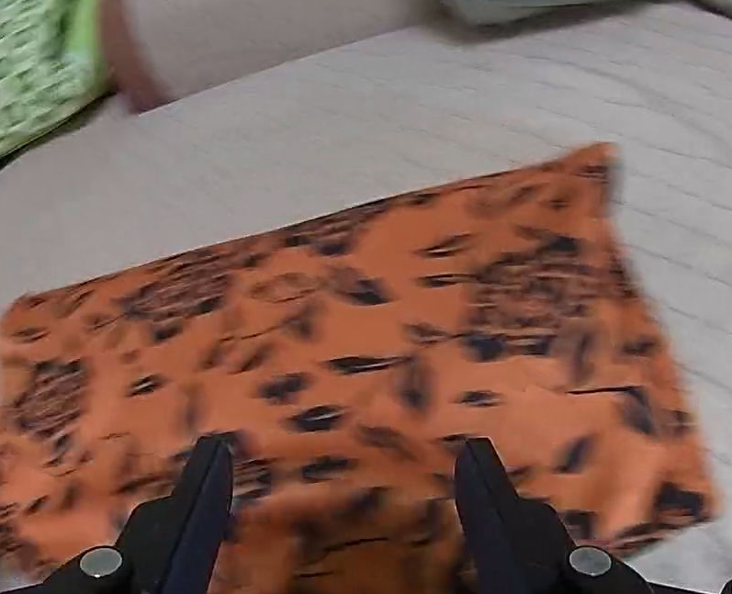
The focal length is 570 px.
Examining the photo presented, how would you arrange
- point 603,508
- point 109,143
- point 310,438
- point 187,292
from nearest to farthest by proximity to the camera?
point 603,508 < point 310,438 < point 187,292 < point 109,143

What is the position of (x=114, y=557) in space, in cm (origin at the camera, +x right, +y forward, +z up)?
(-3.9, 7.6, -4.1)

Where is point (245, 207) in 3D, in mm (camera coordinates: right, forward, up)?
(-107, 493, 80)

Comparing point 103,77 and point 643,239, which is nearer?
point 643,239

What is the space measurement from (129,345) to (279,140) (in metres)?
0.27

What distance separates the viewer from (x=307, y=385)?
0.32 metres

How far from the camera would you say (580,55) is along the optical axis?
0.49 meters

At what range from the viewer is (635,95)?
429 millimetres

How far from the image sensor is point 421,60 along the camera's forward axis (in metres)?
0.56

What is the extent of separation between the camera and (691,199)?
1.138ft

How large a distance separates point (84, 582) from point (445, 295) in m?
0.27

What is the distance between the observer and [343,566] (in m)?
0.25

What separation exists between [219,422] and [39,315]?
22.1 cm

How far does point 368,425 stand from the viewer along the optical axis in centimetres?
29.1

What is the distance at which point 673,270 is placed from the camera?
0.32 metres

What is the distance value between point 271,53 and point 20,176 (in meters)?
0.41

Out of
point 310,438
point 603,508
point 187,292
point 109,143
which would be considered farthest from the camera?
point 109,143

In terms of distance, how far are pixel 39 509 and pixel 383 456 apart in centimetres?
23.0

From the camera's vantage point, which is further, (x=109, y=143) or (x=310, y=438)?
(x=109, y=143)

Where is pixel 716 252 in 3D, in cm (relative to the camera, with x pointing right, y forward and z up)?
(22.9, 31.7, 2.8)

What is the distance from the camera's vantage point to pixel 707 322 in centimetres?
29.3

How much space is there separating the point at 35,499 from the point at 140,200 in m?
0.34

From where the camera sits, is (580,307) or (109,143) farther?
(109,143)
